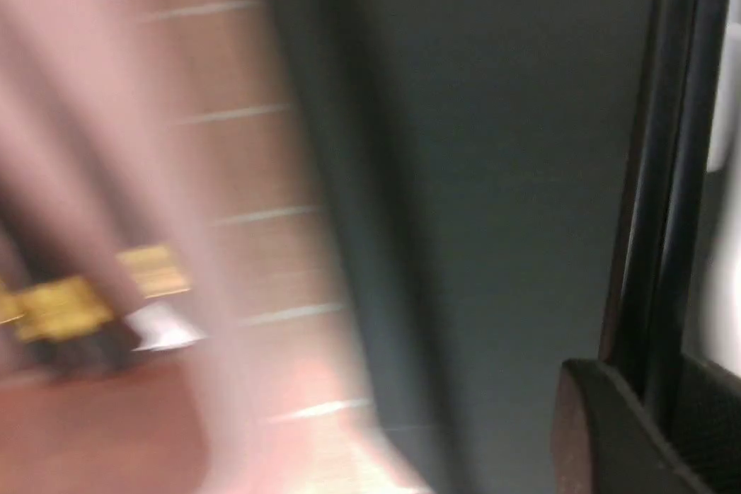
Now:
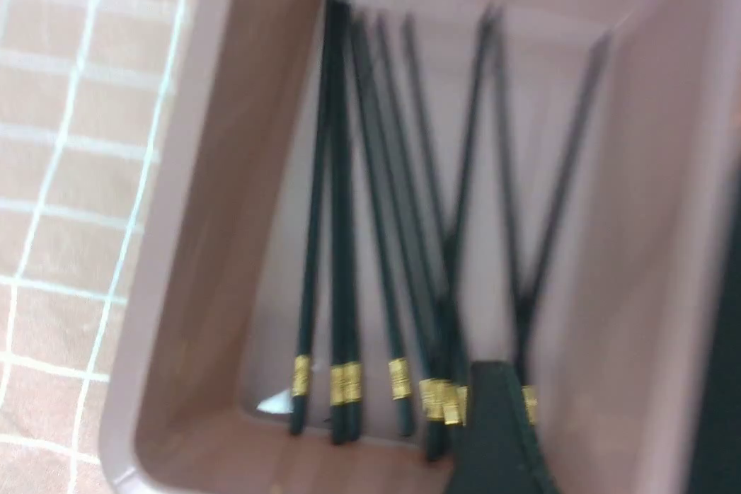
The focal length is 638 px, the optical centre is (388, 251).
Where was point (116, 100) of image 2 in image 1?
out of view
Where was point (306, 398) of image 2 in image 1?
out of view
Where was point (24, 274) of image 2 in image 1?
out of view
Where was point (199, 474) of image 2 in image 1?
out of view
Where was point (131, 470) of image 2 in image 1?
out of view
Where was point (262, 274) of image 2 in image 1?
out of view
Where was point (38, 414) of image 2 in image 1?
out of view
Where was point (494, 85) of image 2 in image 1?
out of view
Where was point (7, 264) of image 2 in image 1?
out of view
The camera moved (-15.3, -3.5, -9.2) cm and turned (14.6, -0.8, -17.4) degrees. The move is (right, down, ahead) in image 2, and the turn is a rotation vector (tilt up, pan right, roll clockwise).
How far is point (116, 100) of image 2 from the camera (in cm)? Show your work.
In image 1: out of view, so can't triangulate
Depth by eye ≈ 35.9 cm
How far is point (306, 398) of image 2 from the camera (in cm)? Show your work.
In image 1: out of view, so can't triangulate
Depth by eye ≈ 33.2 cm
